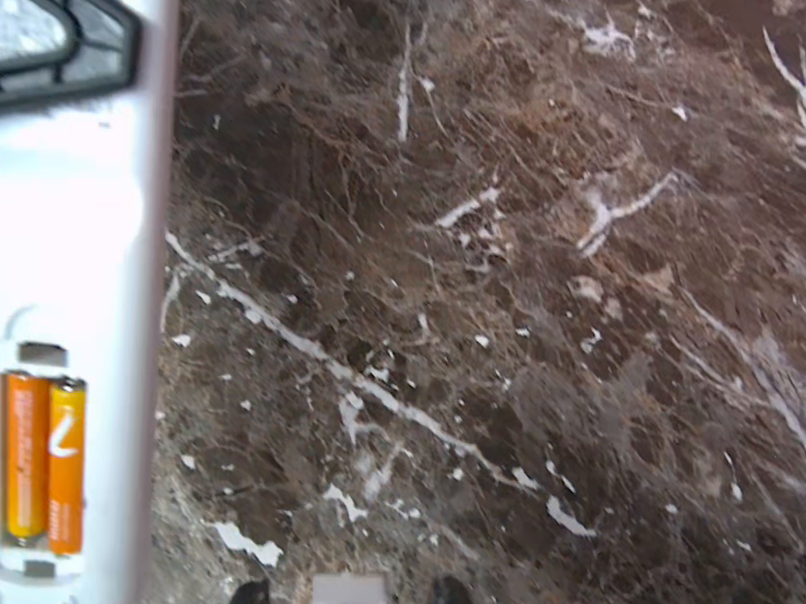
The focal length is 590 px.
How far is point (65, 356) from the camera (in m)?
0.146
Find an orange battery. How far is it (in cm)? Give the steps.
Pixel: (69, 389)
Opposite edges: (64, 554), (68, 378)
Apparent size = sqrt((68 - 64)^2 + (554 - 378)^2) = 176 px
True size: about 4.4 cm
Distance from the camera = focal length * true size / apparent size = 590 * 4.4 / 176 = 14.8 cm
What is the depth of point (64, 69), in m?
0.129
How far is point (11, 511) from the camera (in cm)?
15.2
